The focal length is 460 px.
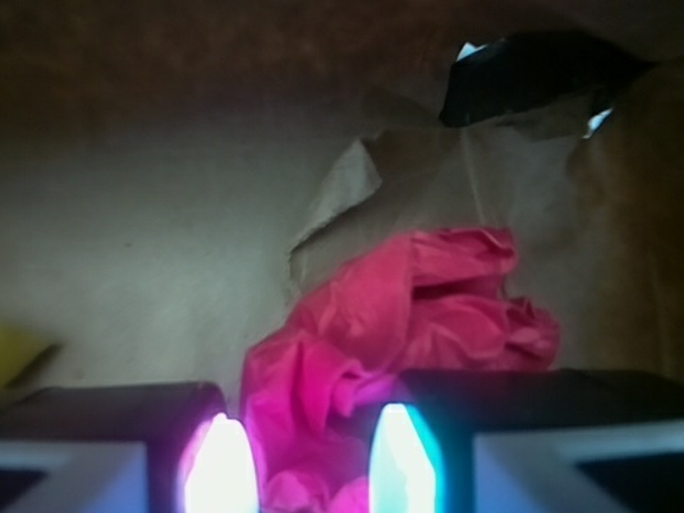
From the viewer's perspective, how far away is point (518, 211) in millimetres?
119

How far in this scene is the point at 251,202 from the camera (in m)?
0.115

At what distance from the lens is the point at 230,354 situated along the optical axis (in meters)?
0.108

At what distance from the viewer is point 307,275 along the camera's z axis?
115mm

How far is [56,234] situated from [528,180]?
116 mm

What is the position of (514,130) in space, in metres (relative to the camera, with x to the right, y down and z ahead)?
(0.042, -0.031, 0.115)

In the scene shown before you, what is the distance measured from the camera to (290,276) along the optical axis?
0.114 m

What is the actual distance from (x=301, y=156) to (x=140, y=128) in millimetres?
41

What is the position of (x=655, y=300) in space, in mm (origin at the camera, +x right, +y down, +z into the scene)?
(69, 10, 105)

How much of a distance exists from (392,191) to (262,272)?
3.9cm

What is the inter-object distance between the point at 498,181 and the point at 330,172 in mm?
42

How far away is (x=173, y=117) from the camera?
11.0cm

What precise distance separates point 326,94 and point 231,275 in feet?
0.169

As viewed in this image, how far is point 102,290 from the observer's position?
0.104m

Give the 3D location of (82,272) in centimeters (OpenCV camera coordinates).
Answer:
(-6.2, 0.4, 10.4)

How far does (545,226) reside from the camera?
0.386 ft

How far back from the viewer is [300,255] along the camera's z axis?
115 millimetres

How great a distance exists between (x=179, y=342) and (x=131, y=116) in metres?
0.056
